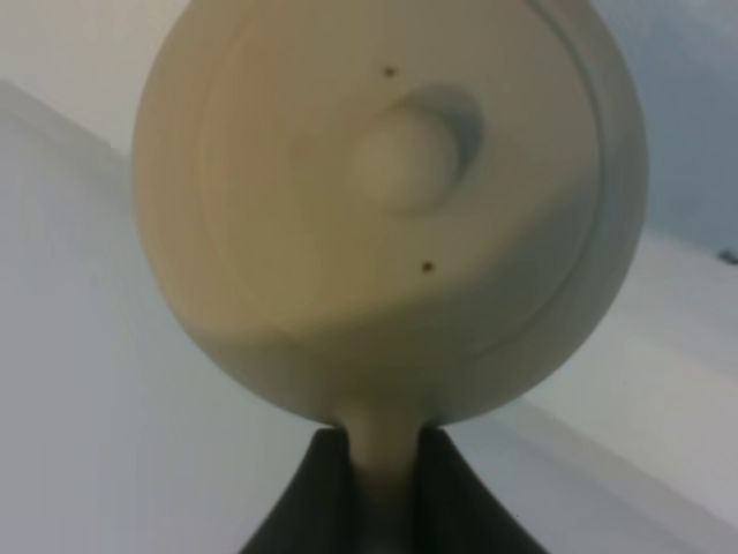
**Question:** How far are the point at column 121, row 81 and the point at column 672, row 433 from each other? In cm, please.
**Answer:** around 32.6 cm

**Question:** How far are the point at column 115, row 244 and the point at column 84, row 533 from each other? In cm, please.
**Answer:** around 16.5 cm

**Question:** How far are the point at column 589, row 459 and the point at column 141, row 314 from each other? In cm, please.
**Answer:** around 26.7 cm

**Question:** How far away does the point at column 121, row 81 sit from the point where this was shot? In cm, please.
**Answer:** around 36.6 cm

**Question:** Depth estimate for the point at column 672, row 433, please. In cm, please.
**Answer:** around 33.9 cm

**Question:** What's the depth of the point at column 84, row 533 in this frame? In cm, please.
**Answer:** around 39.0 cm

**Question:** For this image, determine the depth of the point at column 589, row 459. In cm, please.
**Answer:** around 36.9 cm

**Question:** Where along the depth axis is the point at column 141, row 314, counting from the camera? In cm, please.
**Answer:** around 42.2 cm

